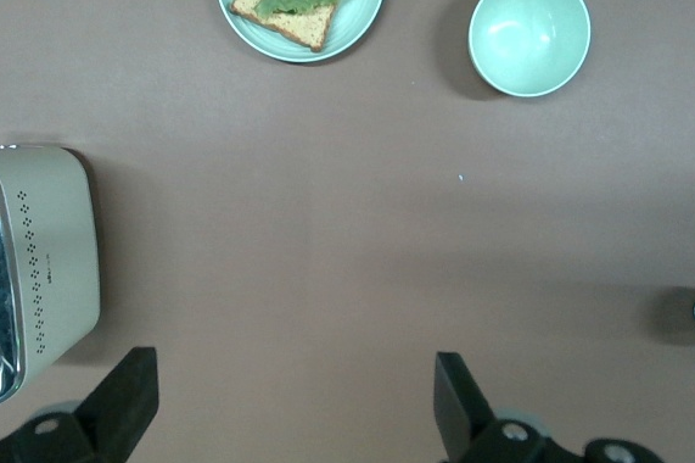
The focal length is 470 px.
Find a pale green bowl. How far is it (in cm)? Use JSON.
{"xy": [530, 32], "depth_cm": 55.3}
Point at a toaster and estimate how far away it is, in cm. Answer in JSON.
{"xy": [15, 249], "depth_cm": 44.6}
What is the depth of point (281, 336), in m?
0.624
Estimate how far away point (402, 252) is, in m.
0.608
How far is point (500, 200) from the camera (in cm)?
59.7
